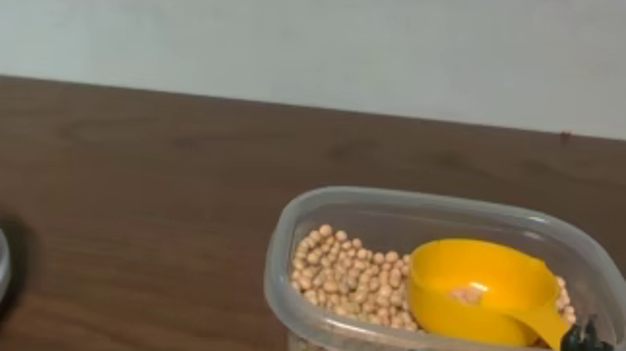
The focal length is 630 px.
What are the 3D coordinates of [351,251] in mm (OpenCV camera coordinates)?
(19, 41, 342)

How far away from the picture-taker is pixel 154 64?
2.024ft

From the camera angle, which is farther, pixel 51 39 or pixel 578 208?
pixel 51 39

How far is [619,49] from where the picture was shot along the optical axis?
1.928 ft

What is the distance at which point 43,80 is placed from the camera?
2.075 feet

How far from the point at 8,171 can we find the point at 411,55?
369 mm

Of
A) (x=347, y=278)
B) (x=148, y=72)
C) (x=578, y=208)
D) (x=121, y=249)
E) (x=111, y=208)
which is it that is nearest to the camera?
(x=347, y=278)

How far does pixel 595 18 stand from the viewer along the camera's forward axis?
1.887 ft

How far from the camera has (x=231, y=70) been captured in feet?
2.021

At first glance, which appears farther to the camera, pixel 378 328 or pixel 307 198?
pixel 307 198

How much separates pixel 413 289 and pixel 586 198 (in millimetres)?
279

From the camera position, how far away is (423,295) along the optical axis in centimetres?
29.1

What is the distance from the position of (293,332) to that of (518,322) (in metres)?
0.095

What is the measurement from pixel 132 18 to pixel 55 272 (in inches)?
12.19

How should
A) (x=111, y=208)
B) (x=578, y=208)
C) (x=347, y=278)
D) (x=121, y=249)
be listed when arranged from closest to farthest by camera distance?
(x=347, y=278), (x=121, y=249), (x=111, y=208), (x=578, y=208)

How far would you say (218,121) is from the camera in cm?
58.4

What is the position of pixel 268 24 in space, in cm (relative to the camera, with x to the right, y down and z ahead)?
(-4.3, -14.1, 59.1)

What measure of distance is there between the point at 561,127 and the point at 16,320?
0.509 metres

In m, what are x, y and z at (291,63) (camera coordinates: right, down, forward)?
(-0.022, -0.108, 0.610)

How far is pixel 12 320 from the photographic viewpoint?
332 mm

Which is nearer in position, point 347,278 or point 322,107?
point 347,278

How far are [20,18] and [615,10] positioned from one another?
0.548 meters

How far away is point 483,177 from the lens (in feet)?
1.756
